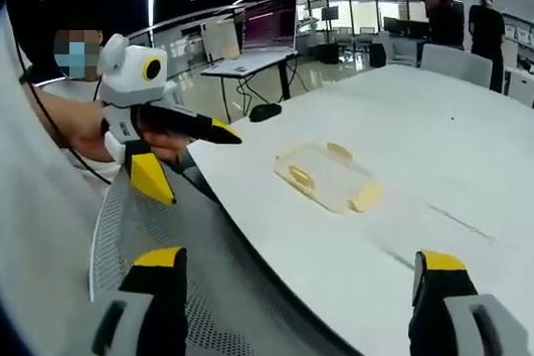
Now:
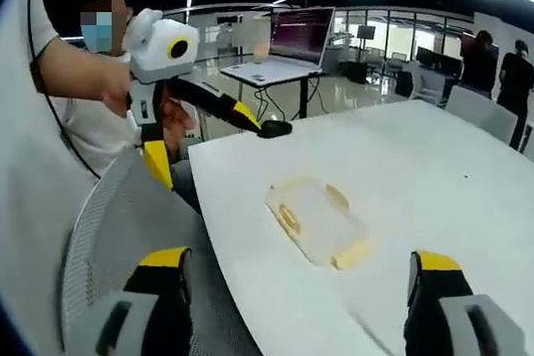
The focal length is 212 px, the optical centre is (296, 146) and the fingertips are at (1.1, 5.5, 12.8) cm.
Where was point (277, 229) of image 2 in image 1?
[290, 191]
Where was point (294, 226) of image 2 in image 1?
[307, 183]
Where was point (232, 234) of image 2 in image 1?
[251, 206]
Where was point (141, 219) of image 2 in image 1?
[160, 212]
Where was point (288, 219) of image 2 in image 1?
[300, 178]
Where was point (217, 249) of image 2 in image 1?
[240, 224]
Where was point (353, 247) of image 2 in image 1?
[366, 191]
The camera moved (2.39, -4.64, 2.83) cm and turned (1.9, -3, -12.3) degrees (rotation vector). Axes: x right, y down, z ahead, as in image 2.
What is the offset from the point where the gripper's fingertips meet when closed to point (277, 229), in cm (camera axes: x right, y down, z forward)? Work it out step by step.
Same point in image 1: (290, 191)
Lens distortion: too large to triangulate
Depth ≈ 32.0 cm
Right of the camera ≈ -3.1 cm
Down from the camera ≈ 13.3 cm
From the fingertips = (right, down, depth) - fingertips = (-3.1, 13.3, 32.0) - (1.1, 5.5, 12.8) = (-4.2, 7.8, 19.2) cm
Between the fingers? no
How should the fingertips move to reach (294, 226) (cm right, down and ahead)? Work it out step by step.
Same point in image 1: (307, 183)
Lens distortion: too large to triangulate
Depth ≈ 29.9 cm
Right of the camera ≈ -0.3 cm
Down from the camera ≈ 11.9 cm
From the fingertips = (right, down, depth) - fingertips = (-0.3, 11.9, 29.9) - (1.1, 5.5, 12.8) = (-1.4, 6.4, 17.1) cm
Between the fingers? no
